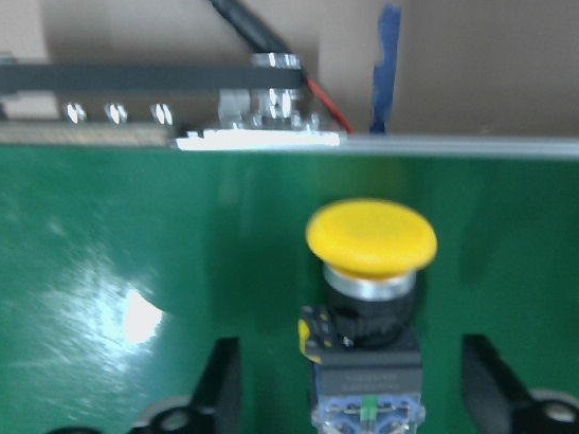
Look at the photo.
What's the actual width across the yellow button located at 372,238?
27 millimeters

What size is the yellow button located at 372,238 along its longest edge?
42 millimeters

